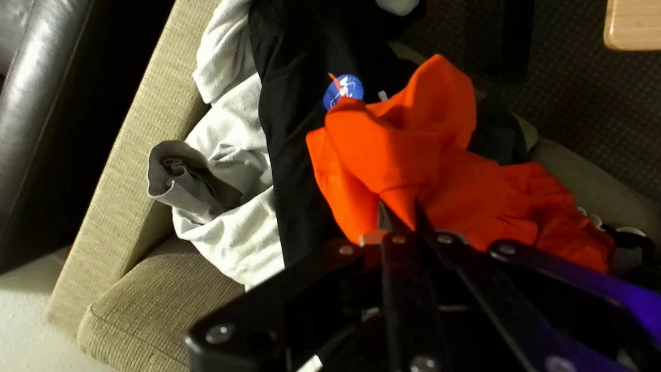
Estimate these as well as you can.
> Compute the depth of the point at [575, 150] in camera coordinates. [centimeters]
Around 120.7 centimeters.
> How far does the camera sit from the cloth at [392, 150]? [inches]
I'd say 5.9 inches.
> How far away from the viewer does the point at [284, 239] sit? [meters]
0.519 meters, roughly.
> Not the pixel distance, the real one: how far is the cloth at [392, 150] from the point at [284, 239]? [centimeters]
Somewhere around 39.0 centimeters.
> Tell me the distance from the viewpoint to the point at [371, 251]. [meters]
Somewhere near 0.130 meters.
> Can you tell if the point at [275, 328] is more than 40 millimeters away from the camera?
yes
